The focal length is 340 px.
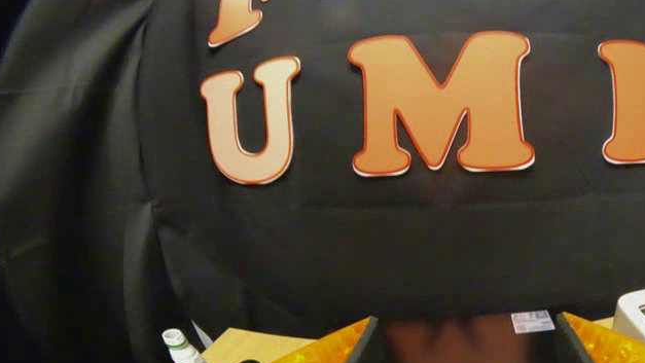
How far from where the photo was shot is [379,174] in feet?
2.100

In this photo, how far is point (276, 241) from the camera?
76.8cm

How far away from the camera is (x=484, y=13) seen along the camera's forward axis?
0.537 meters

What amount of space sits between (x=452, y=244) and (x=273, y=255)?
16.27 inches

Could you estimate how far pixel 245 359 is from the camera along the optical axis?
589 mm

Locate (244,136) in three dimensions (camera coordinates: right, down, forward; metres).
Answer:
(-0.189, -0.116, 0.773)

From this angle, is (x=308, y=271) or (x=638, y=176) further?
(x=308, y=271)

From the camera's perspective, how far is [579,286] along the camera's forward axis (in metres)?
0.499

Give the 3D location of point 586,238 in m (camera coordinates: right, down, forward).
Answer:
(0.492, 0.131, 0.489)

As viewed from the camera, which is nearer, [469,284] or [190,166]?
[469,284]

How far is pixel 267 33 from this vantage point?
73.4 centimetres

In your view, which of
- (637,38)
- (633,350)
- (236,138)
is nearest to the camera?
(633,350)

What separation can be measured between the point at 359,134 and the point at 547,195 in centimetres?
38.8

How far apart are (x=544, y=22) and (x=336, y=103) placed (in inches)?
18.19

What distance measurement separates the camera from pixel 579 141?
0.483 metres

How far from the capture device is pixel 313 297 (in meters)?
0.749

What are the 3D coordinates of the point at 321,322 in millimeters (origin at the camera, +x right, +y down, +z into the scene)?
(-29, 379, 753)

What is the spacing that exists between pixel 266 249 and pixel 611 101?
833 millimetres

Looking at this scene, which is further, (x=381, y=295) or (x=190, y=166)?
(x=190, y=166)

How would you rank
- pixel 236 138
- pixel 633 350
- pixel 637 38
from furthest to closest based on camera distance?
1. pixel 236 138
2. pixel 637 38
3. pixel 633 350

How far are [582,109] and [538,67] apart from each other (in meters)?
0.129

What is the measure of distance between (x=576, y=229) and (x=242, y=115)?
774 millimetres

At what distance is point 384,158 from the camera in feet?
2.075
